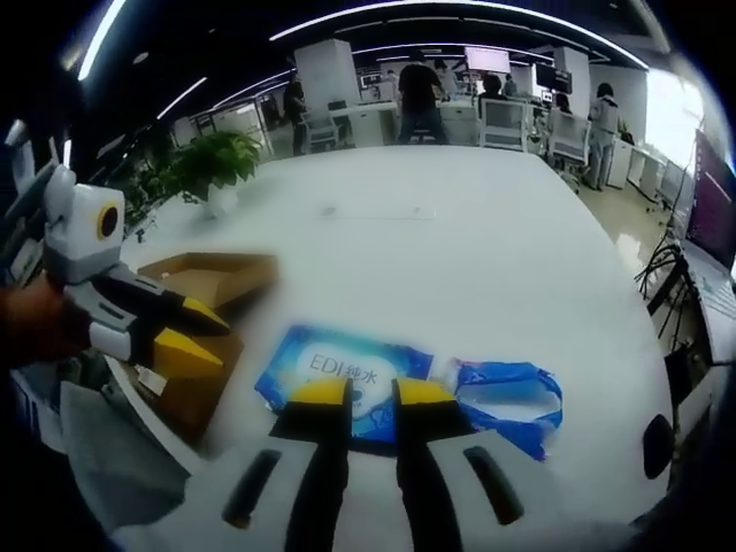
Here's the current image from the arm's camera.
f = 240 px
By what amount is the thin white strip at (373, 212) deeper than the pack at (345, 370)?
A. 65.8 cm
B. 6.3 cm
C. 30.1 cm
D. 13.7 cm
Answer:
C
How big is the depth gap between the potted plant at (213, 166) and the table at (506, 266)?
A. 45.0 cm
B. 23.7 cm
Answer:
B
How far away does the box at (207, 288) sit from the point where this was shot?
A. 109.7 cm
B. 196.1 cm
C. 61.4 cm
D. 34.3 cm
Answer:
D
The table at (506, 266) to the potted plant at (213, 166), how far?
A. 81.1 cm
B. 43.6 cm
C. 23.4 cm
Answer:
A
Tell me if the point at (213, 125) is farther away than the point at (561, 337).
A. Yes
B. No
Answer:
A
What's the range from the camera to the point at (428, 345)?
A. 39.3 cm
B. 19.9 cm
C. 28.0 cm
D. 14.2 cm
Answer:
C
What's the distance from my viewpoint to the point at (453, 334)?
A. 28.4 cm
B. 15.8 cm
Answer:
A
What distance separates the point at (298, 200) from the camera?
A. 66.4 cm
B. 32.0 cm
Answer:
A
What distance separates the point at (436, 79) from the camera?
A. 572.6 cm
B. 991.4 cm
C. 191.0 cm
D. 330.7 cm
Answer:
C
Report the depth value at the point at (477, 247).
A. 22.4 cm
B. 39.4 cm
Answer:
B
